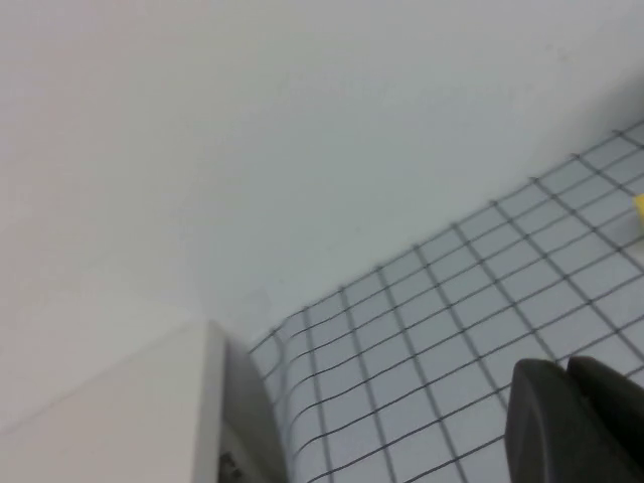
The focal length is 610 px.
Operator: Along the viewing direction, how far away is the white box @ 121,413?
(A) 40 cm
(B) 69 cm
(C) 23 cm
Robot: B
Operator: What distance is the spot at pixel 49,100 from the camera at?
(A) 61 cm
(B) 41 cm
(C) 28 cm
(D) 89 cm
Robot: A
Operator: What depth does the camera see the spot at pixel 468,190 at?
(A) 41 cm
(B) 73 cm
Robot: B
